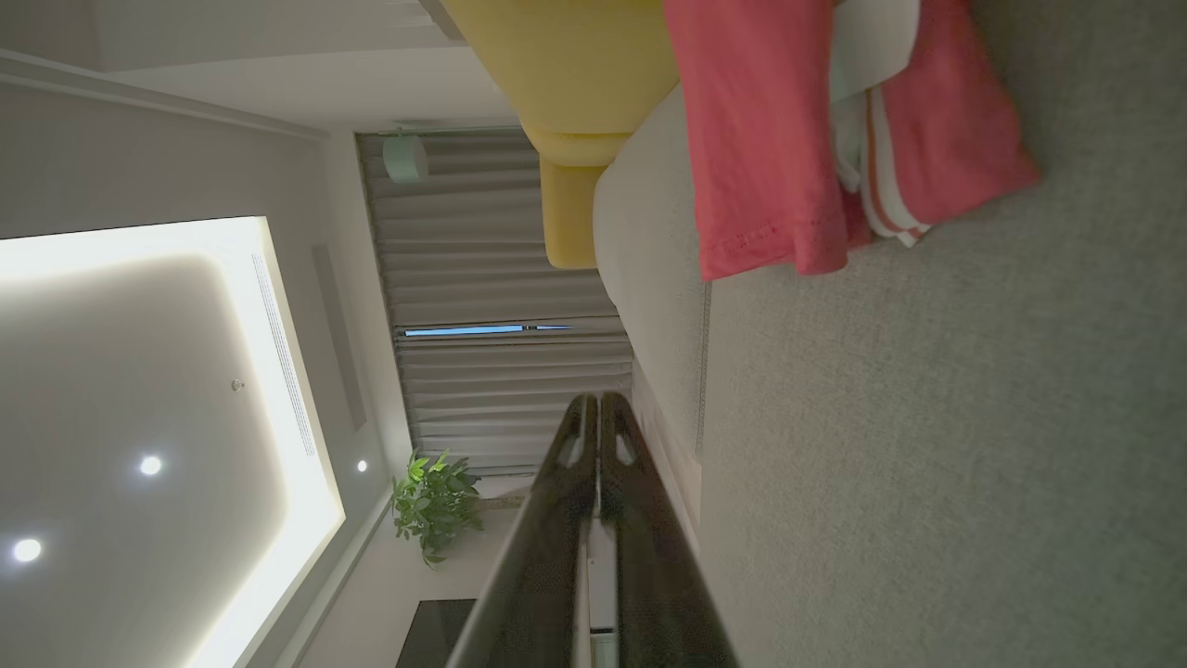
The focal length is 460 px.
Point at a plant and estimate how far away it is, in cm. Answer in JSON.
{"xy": [434, 494], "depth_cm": 346.4}
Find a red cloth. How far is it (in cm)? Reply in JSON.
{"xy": [752, 43], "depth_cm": 14.6}
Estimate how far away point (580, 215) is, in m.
2.713
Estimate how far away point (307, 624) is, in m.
2.817
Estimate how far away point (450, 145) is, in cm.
338.2
